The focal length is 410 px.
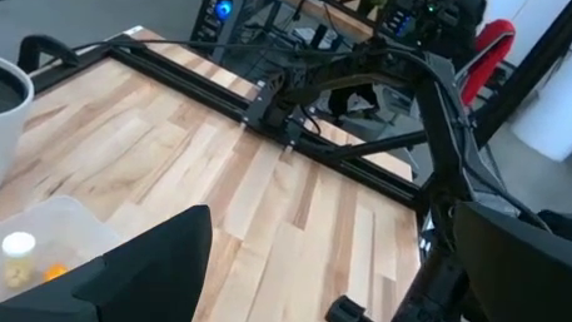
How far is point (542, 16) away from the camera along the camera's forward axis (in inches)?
149.61

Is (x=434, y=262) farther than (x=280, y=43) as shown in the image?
No

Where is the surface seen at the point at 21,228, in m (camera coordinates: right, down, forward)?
(-0.279, 0.071, 0.432)

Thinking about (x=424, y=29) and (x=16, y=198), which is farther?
(x=424, y=29)

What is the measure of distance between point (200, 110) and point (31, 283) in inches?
18.25

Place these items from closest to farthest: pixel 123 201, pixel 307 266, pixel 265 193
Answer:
pixel 123 201
pixel 307 266
pixel 265 193

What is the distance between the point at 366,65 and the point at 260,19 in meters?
2.76

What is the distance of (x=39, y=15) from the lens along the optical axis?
243.4 cm

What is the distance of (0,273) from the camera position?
431 mm

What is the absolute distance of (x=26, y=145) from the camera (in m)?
0.57

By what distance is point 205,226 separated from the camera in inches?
4.03

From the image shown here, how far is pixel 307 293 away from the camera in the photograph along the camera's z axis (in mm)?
589

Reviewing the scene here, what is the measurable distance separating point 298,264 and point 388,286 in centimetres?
16.5

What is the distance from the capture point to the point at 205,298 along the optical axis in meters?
0.51

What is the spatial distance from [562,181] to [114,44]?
4814 millimetres

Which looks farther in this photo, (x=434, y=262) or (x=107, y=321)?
(x=434, y=262)

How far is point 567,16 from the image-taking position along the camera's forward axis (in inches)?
25.02

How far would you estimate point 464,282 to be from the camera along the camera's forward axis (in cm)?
38.5

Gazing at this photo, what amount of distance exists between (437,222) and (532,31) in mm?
4334

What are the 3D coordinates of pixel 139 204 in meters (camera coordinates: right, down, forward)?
(-0.208, 0.062, 0.583)

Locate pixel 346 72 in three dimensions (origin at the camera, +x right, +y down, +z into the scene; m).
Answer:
(0.095, -0.141, 0.636)

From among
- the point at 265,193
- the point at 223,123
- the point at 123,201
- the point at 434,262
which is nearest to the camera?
the point at 434,262

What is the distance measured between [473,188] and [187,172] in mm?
448
